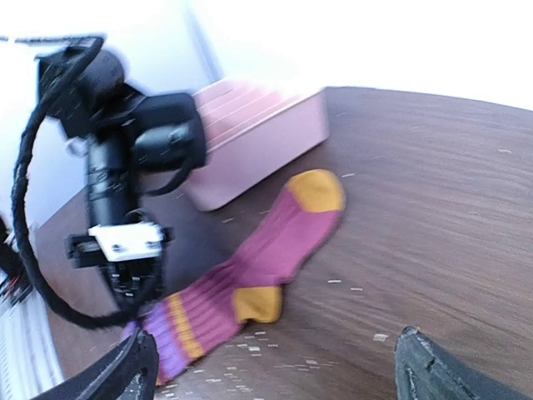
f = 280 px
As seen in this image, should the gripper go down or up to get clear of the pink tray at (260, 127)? down
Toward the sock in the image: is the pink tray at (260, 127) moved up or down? down
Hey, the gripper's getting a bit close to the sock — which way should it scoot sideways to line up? left
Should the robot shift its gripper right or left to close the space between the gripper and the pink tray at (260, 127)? left
